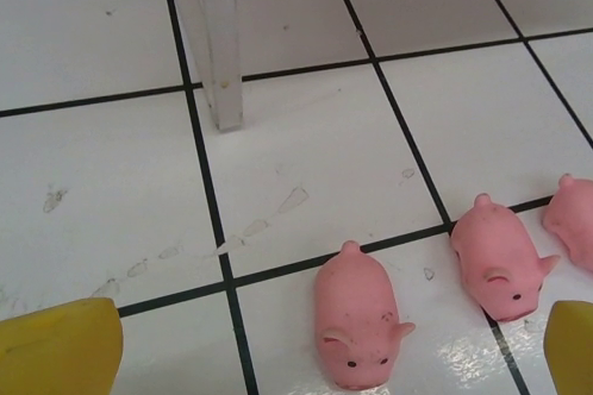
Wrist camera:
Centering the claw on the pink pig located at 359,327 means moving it 0.4 inches to the right and 2.1 inches down.
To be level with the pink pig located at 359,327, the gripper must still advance 1.9 inches.
